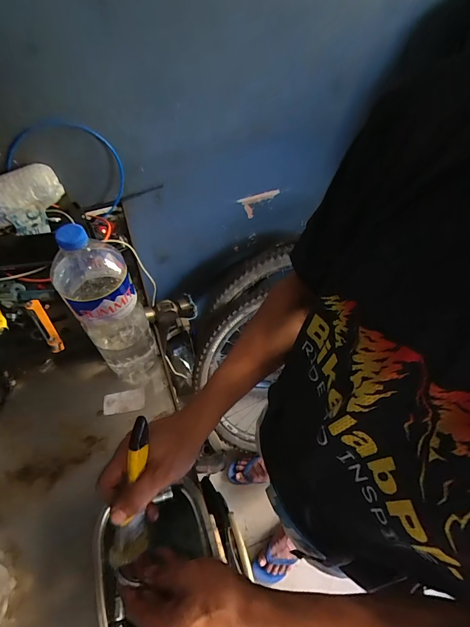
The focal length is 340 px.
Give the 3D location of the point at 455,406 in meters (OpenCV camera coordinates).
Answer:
(0.137, 0.058, 0.210)

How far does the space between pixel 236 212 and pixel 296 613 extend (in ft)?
2.976

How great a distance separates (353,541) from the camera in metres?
0.371

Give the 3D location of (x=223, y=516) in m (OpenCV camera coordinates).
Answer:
(-0.024, 0.426, 0.711)

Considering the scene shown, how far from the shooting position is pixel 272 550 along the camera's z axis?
1.136 meters

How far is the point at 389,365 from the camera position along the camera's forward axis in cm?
23.3

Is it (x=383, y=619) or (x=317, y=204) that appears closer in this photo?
(x=383, y=619)

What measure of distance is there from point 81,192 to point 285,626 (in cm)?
93.9

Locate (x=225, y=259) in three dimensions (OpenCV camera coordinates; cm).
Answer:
(-3.1, -18.6, 116.8)

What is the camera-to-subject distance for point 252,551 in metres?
1.149

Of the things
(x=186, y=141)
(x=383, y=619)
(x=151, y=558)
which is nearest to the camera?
(x=383, y=619)

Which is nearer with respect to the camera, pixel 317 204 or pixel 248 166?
pixel 248 166

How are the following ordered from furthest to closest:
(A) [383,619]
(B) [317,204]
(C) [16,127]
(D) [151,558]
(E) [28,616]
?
(B) [317,204], (C) [16,127], (E) [28,616], (D) [151,558], (A) [383,619]

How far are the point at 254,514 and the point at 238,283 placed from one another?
832 millimetres

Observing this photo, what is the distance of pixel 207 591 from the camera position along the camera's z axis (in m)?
0.323

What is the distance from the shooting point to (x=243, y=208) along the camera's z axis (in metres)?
1.005

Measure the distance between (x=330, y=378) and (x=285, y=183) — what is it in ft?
2.662

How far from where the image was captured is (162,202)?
90.5 cm

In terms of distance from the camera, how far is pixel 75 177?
82.5 centimetres

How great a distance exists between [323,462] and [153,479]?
6.94 inches

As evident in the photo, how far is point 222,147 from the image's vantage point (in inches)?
32.67

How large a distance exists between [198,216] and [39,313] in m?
0.561

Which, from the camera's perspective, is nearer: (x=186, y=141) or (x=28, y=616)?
(x=28, y=616)
